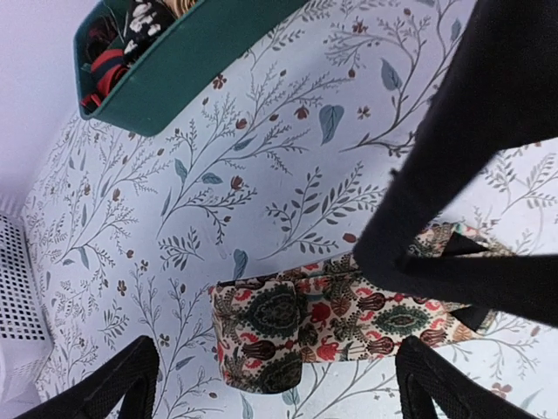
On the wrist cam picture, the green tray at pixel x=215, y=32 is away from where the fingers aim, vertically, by 12.5 cm up.
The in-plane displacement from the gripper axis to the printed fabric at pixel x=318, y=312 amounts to 2.8 cm right and 5.9 cm down.
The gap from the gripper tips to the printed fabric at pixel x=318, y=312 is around 10.2 cm.
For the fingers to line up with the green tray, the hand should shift 5.4 cm left.
